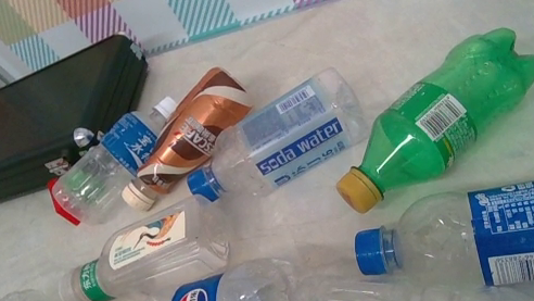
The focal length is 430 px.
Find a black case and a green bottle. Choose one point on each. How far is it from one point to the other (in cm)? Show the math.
Black case: pixel (16, 145), depth ≈ 53.1 cm
Green bottle: pixel (435, 121), depth ≈ 28.0 cm
Offset in the image plane ≈ 41.4 cm
Depth offset = 53.1 - 28.0 = 25.1 cm
Total distance = √(offset in the image plane² + depth offset²) = √(41.4² + 25.1²) = 48.4 cm
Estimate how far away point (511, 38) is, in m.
0.291
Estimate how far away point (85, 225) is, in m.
0.490
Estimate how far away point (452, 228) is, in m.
0.239
